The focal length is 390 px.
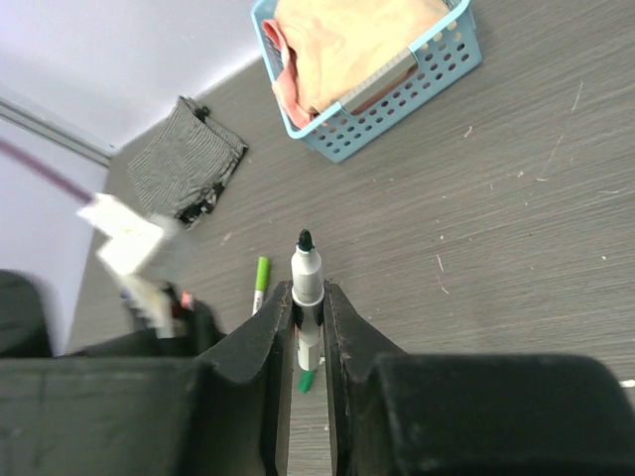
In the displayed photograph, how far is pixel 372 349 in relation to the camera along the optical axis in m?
0.083

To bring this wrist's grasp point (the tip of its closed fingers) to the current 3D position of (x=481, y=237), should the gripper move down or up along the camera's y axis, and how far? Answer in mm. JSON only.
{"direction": "up", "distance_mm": 22}

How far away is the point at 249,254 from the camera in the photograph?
512 millimetres

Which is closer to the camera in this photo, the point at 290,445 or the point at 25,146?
the point at 290,445

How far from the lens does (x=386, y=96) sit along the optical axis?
0.398m

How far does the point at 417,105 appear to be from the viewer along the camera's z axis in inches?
16.60

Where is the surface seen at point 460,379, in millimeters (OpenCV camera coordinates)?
(13, 12, 33)

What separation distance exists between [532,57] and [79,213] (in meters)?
0.898

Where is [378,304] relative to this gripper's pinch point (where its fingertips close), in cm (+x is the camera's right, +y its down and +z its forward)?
(6.7, 4.3, 23.0)

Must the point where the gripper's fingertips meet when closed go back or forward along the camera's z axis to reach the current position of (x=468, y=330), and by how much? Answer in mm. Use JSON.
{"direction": "forward", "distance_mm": 172}

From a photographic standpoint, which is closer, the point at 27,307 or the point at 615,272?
the point at 27,307

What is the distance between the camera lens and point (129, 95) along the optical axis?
2.541 feet

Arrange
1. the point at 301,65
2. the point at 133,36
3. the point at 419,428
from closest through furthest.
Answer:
the point at 419,428
the point at 301,65
the point at 133,36

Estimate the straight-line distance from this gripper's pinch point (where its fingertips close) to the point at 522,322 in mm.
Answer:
229

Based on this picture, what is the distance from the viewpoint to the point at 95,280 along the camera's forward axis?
29.51 inches

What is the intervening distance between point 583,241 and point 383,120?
22.7 cm

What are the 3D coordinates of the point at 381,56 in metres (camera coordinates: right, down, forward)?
(0.071, -0.191, 0.396)

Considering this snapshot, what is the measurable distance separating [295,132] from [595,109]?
10.58 inches

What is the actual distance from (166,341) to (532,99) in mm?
369

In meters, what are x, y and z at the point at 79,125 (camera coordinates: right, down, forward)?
(-0.514, -0.259, 0.854)

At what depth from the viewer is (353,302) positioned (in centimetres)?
39.6

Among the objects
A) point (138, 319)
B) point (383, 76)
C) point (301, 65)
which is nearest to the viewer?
point (138, 319)

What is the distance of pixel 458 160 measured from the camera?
37.9cm

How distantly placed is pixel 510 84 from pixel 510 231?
0.498 ft

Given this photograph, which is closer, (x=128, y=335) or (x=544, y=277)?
(x=128, y=335)

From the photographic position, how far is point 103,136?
0.884 metres

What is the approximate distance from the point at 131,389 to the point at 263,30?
22.99 inches
